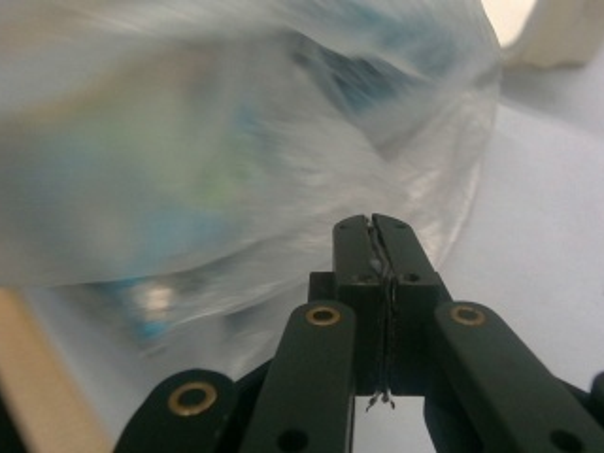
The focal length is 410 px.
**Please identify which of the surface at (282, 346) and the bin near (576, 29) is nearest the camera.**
surface at (282, 346)

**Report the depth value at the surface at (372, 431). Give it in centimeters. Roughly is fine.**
15

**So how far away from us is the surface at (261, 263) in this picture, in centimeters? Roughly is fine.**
19

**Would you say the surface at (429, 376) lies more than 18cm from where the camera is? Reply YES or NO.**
NO.

